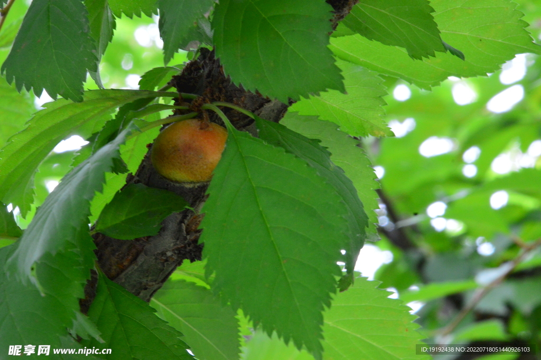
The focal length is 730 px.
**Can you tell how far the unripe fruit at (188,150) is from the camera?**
33.0 centimetres

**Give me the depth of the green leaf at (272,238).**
30.6 centimetres

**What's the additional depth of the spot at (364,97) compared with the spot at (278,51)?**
11.0 centimetres

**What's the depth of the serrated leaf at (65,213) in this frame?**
28.7 centimetres

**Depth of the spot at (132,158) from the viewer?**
39.9 centimetres

